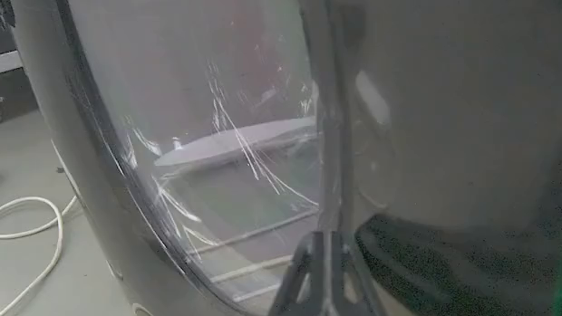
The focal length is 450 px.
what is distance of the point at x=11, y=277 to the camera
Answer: approx. 739 mm
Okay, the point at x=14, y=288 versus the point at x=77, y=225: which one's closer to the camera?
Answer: the point at x=14, y=288
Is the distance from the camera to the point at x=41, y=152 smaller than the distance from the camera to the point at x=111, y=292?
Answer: no
